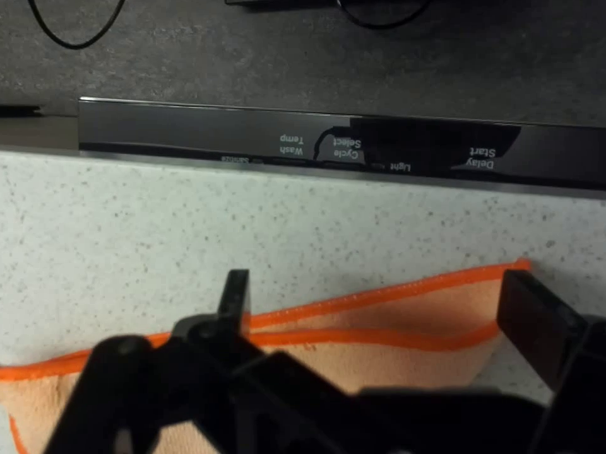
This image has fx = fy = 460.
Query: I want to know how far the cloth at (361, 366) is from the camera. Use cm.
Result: 19.5 centimetres
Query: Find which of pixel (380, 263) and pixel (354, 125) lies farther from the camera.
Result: pixel (354, 125)
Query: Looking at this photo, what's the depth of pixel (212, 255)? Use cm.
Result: 21.0 centimetres
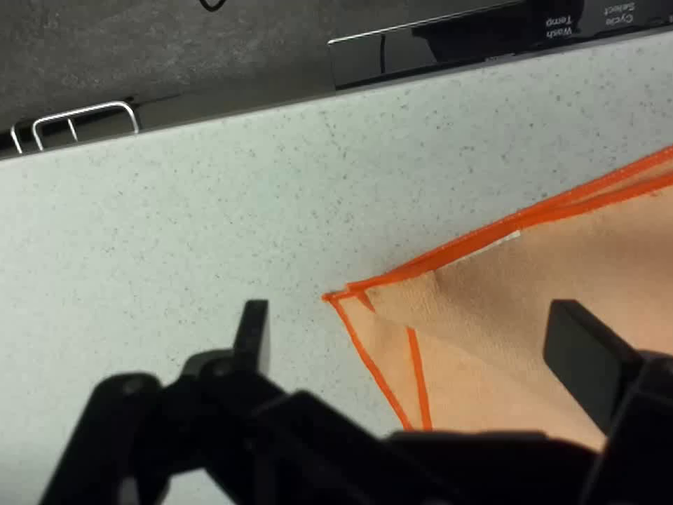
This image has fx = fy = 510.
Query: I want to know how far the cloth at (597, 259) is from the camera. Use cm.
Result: 28.1 centimetres
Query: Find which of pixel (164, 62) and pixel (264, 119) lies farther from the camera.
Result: pixel (164, 62)
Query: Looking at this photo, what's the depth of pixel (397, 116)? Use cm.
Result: 27.7 centimetres
